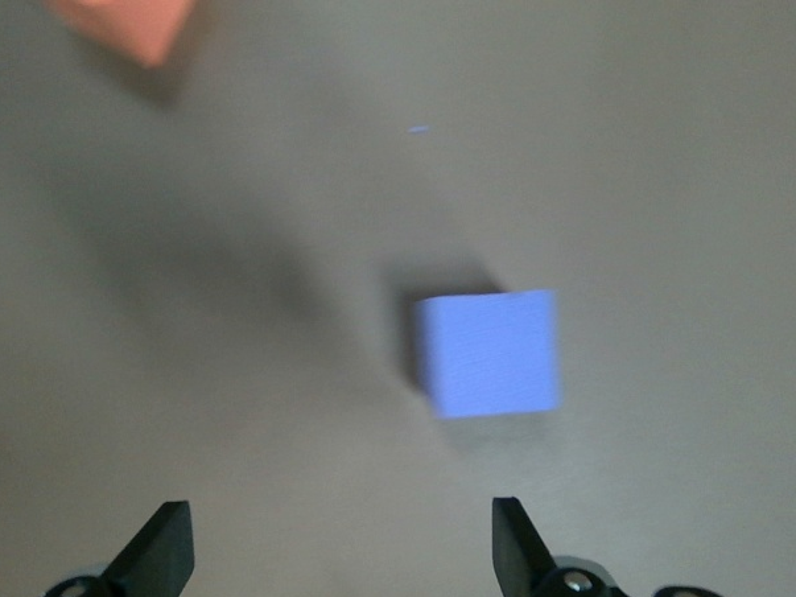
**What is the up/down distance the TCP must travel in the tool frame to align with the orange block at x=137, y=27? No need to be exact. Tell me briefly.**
206 millimeters up in the wrist view.

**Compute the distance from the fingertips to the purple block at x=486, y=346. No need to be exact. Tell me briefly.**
116 millimeters in a straight line.

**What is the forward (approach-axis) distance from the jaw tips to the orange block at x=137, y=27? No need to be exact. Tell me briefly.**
Around 140 millimeters forward.

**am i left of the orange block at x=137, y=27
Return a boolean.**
false

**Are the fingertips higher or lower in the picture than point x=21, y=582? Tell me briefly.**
The fingertips are higher in the picture.

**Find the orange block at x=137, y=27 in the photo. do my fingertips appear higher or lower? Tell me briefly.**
The fingertips are lower in the photo.

